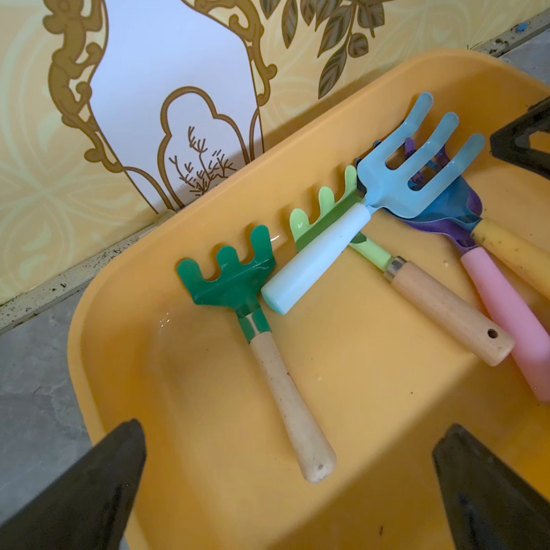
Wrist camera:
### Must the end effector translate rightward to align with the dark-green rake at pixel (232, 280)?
No.

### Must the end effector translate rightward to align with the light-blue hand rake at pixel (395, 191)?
Yes.

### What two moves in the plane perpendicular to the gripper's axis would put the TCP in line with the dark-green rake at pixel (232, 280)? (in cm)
Left by 4.0 centimetres; down by 2.9 centimetres.

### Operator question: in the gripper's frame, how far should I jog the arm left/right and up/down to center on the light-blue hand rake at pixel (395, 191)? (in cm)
Right by 9.2 centimetres; up by 2.5 centimetres.

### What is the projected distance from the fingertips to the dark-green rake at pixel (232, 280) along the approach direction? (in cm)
14.7 centimetres.

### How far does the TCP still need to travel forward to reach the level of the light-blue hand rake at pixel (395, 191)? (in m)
0.191 metres.

